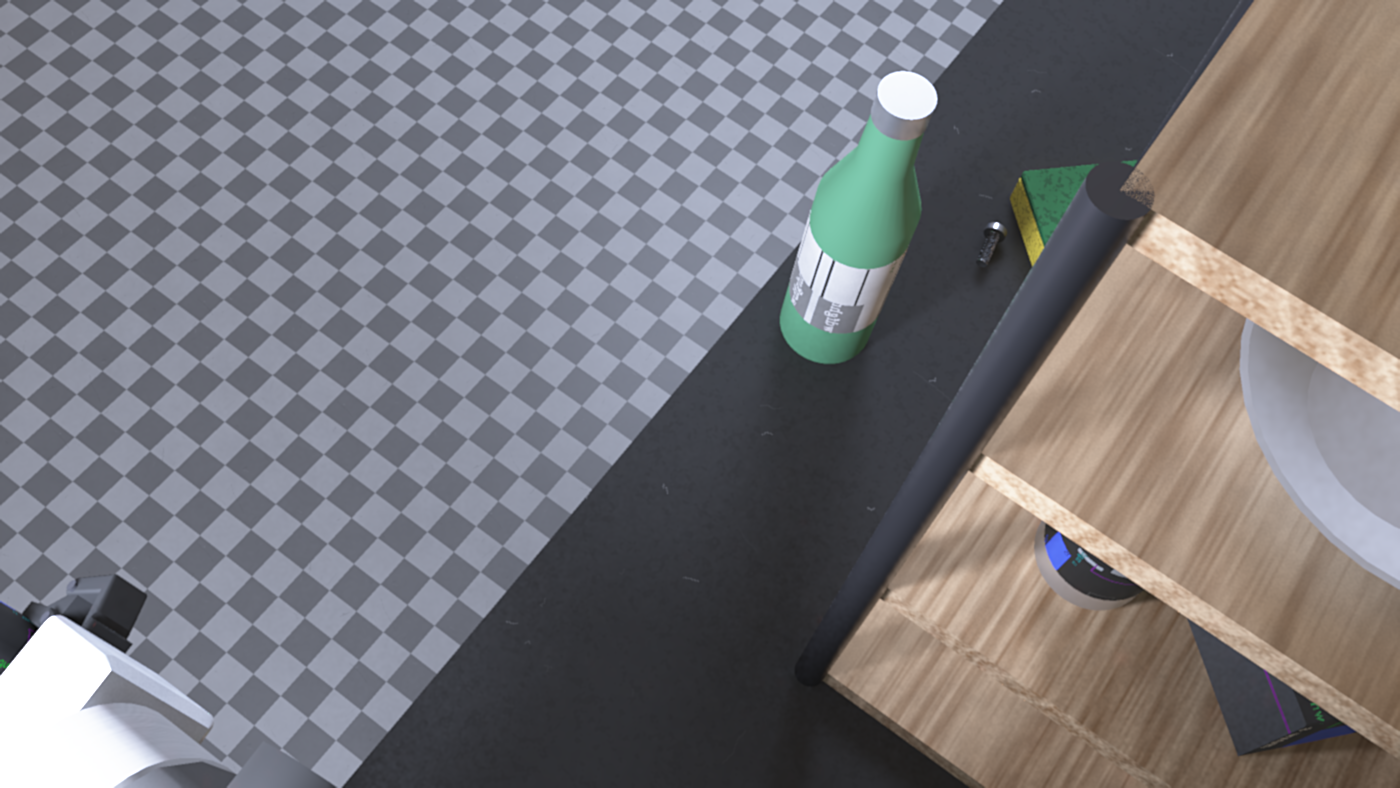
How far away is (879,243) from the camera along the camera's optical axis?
729 mm

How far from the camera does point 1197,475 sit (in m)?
0.48

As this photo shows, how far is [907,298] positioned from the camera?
2.892 feet

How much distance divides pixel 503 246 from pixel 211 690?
25.74 inches

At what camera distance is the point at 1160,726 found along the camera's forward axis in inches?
23.31

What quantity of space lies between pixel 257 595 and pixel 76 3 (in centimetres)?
92.5

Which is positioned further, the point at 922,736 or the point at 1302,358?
the point at 922,736

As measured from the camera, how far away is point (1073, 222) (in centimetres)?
34.7

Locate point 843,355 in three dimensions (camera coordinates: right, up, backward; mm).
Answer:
(92, 25, -847)

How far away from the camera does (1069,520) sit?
470 mm

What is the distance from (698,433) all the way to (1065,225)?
0.49m

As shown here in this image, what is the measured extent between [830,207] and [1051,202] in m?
0.23

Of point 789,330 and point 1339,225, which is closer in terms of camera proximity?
point 1339,225

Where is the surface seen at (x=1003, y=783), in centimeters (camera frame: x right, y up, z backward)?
(16.7, -21.4, -72.7)

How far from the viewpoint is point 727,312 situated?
5.651 feet

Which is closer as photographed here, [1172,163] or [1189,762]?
[1172,163]

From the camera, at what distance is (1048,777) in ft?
2.40

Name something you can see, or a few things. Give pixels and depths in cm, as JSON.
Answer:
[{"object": "bolt", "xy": [992, 239], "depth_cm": 89.6}]
